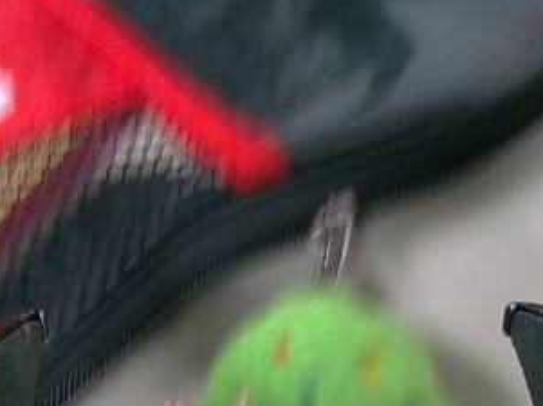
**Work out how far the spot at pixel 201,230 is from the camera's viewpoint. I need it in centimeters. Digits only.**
14.9

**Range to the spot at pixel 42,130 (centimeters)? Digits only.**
17.2

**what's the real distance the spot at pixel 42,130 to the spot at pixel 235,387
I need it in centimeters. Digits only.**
8.3

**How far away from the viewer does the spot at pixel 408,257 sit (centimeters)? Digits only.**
15.0

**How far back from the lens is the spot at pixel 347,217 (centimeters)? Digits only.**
15.5

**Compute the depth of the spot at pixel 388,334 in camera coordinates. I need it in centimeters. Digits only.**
13.0

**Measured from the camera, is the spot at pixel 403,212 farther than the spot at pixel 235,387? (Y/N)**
Y.

